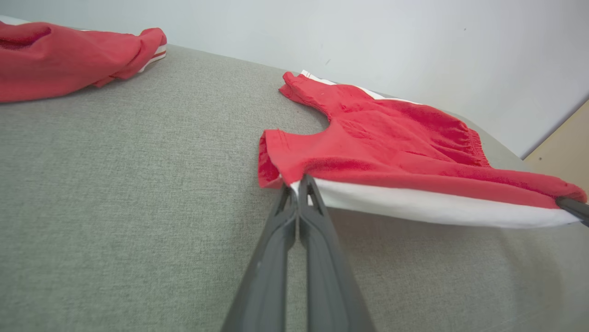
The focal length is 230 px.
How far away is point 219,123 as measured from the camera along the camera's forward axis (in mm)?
219

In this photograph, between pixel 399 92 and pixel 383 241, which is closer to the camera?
pixel 383 241

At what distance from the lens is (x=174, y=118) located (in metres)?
0.205

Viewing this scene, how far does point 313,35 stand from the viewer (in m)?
0.560

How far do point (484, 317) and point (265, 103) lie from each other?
0.287 meters

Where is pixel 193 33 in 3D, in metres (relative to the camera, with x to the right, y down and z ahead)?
(-0.224, -0.283, 0.497)

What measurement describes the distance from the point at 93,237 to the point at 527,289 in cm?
35.8

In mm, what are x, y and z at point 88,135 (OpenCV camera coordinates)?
(-156, -19, 165)

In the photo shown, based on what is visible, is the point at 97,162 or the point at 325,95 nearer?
the point at 97,162

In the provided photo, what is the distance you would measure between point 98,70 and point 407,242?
11.96 inches

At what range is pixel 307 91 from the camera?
30.1 cm

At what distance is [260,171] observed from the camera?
0.619 ft

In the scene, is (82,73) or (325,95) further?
(325,95)

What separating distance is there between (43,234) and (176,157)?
0.285 feet

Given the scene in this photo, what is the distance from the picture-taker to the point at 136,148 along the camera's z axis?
0.559 feet

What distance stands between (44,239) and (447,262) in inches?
11.22

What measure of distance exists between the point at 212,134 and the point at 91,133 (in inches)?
3.51

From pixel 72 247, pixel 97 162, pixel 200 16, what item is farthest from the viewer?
pixel 200 16

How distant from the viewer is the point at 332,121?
26.6cm

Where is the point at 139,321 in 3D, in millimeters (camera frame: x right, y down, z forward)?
(-76, 79, 107)

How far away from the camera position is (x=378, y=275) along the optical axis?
6.40 inches

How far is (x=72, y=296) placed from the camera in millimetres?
105

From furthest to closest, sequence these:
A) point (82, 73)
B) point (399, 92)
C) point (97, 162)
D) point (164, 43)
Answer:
point (399, 92), point (164, 43), point (82, 73), point (97, 162)
